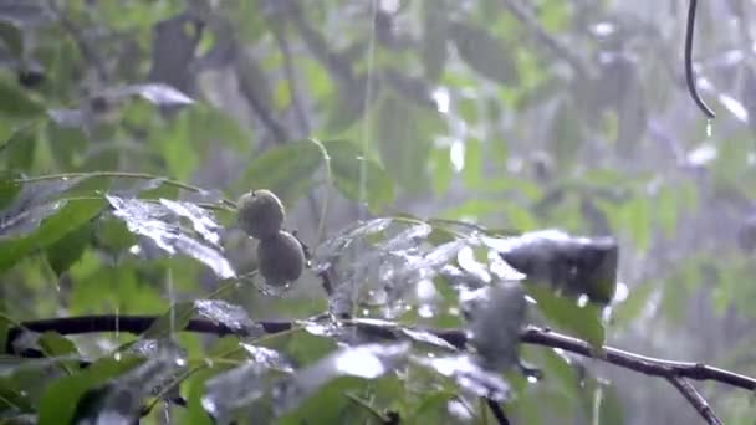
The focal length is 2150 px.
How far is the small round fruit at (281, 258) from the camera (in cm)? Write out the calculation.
Endpoints: (281, 230), (281, 286)
Physical size ~ 4.8 cm
Apparent size = 286 - 230 = 56 px
Distance = focal length * physical size / apparent size = 2150 * 4.8 / 56 = 184.3 cm
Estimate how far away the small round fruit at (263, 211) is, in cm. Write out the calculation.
Endpoints: (260, 189), (260, 239)
Physical size ~ 4.3 cm
Apparent size = 239 - 189 = 50 px
Distance = focal length * physical size / apparent size = 2150 * 4.3 / 50 = 184.9 cm
